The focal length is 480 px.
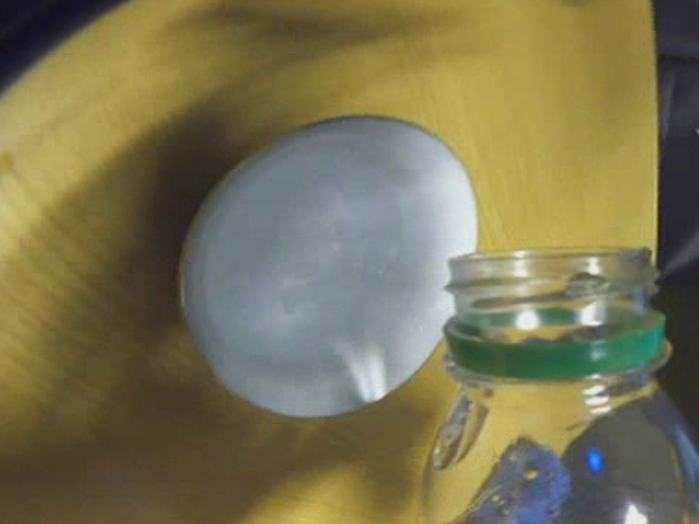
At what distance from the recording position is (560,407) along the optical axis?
71 mm

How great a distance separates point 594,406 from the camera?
0.225 feet

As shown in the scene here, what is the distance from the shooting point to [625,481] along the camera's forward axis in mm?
63

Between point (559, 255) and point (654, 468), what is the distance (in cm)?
4.7

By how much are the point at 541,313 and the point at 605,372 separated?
16mm

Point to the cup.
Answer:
[324,264]

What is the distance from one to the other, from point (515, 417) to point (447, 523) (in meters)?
0.03

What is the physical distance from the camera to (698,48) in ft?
1.43

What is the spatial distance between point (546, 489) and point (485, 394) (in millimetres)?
23

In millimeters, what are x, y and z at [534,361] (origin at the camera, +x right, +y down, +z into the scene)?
(30, 18, 71)

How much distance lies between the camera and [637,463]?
0.210 ft

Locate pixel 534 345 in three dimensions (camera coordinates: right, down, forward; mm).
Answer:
(30, 15, 71)

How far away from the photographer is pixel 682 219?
0.46 meters

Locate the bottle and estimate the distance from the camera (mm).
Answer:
[569, 474], 67 mm

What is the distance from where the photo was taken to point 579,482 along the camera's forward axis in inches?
2.57

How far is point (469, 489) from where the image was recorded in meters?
0.08
